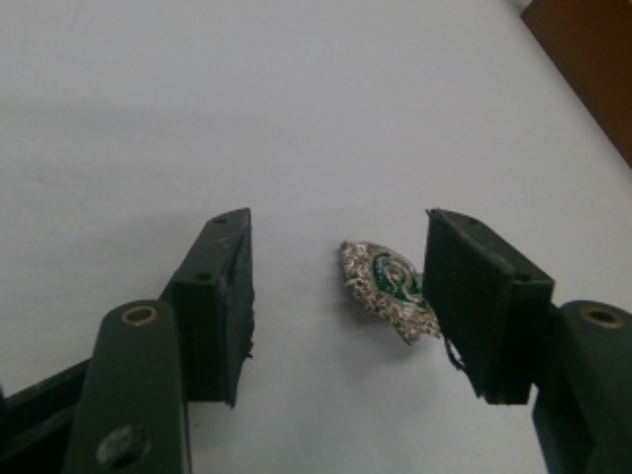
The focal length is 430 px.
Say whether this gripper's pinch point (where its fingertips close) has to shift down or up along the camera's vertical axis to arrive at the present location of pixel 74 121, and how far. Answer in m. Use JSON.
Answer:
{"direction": "up", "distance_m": 0.035}

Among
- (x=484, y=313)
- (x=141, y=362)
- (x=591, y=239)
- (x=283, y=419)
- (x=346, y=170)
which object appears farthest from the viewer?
(x=591, y=239)

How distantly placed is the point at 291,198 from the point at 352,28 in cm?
12.4

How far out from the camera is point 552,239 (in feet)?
0.641

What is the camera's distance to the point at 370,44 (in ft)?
0.710

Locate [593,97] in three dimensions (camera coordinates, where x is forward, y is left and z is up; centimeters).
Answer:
(29.3, -18.5, 9.3)

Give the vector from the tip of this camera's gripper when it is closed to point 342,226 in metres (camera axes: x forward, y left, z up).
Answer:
(0.031, -0.004, 0.006)

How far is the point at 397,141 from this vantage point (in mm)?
183

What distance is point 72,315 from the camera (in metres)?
0.093

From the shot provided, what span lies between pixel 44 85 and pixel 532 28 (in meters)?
0.332

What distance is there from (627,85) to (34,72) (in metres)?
0.321

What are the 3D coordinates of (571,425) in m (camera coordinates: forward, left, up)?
(0.064, -0.038, -0.028)

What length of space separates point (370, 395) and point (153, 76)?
12.2 cm

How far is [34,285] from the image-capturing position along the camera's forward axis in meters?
0.093

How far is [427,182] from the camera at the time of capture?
0.176 metres

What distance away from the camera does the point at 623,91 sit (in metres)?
0.278

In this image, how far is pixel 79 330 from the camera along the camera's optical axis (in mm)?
92

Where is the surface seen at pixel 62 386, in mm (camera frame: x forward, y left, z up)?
(62, 38, -22)

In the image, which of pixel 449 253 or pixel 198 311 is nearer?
pixel 198 311

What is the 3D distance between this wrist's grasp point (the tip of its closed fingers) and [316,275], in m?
0.019

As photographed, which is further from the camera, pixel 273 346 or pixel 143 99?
pixel 143 99

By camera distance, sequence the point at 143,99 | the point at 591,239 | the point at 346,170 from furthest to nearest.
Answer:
1. the point at 591,239
2. the point at 346,170
3. the point at 143,99

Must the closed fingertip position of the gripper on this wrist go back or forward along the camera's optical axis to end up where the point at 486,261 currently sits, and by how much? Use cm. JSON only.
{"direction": "back", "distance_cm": 3.4}

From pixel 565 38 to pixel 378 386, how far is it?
302 mm

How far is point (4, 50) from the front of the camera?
0.121 metres

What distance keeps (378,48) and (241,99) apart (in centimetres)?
9.8

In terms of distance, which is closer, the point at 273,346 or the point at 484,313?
the point at 484,313
